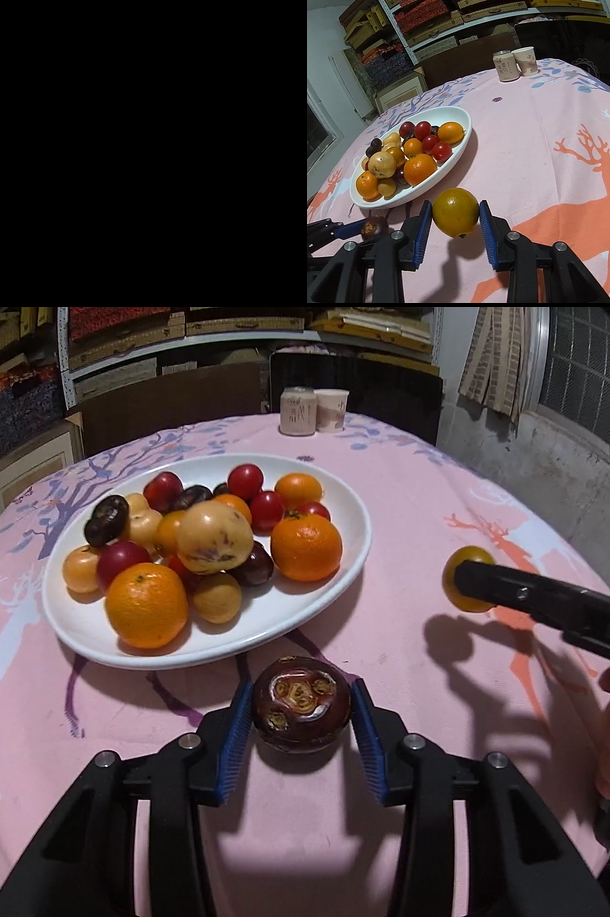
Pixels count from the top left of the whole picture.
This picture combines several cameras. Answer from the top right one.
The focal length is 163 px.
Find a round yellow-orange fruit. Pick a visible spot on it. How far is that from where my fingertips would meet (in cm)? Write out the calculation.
Where the fingertips would meet: pixel (457, 208), depth ≈ 12.9 cm
Round yellow-orange fruit: pixel (455, 212), depth ≈ 10.9 cm
Ahead = object depth − fingertip depth = 10.9 − 12.9 = -2.0 cm
Right of the fingertips ≈ -0.2 cm
Down from the fingertips ≈ -0.3 cm
Straight-line distance = √(ahead² + right² + down²) = √((-2.0)² + (-0.2)² + (-0.3)²) = 2.0 cm
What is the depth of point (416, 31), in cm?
101.5
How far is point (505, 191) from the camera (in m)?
0.168
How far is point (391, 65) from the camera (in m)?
1.352
